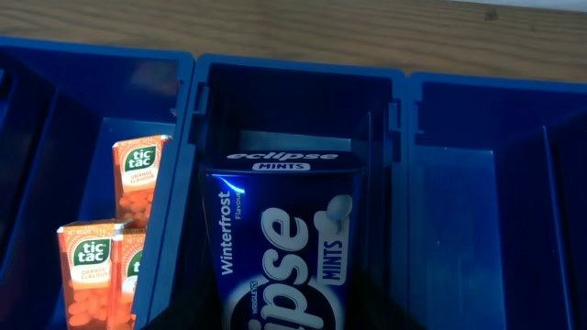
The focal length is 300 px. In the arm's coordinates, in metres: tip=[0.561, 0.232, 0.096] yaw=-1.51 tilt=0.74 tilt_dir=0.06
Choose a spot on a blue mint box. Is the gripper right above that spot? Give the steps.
Blue mint box: at (285, 247)
Spot straight below the gripper: (292, 260)
Error right in the picture ≈ -0.002 m
Error up in the picture ≈ 0.004 m
Picture right, in the arm's axes = (cos(yaw), sin(yaw)) = (cos(-1.51), sin(-1.51)) = (0.061, -0.998)
Picture up, in the arm's axes = (-sin(yaw), cos(yaw)) = (0.998, 0.061)
Move = error right * picture right + error up * picture up = -0.002 * (0.061, -0.998) + 0.004 * (0.998, 0.061) = (0.004, 0.002) m
Target = tip + move = (0.561, 0.232) + (0.004, 0.002) = (0.565, 0.234) m
Distance to move = sqrt(0.004^2 + 0.002^2) = 0.004 m
Lined up (within 0.02 m)? 0.004 < 0.02, so yes
